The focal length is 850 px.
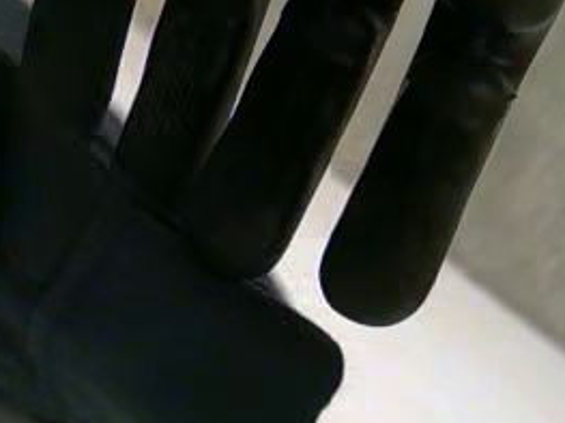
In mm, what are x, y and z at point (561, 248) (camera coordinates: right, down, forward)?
(205, 30, 684)

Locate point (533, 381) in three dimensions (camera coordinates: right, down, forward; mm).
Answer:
(163, 113, 589)

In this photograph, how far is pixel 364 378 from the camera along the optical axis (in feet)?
1.48

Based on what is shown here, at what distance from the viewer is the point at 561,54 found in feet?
2.26

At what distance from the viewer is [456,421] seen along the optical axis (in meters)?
0.47

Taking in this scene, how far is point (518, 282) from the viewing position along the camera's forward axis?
69.7 centimetres

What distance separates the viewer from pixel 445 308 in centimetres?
61.5

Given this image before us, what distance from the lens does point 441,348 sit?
0.55 metres

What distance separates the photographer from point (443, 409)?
475 mm

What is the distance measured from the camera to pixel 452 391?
502mm

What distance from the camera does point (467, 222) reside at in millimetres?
718
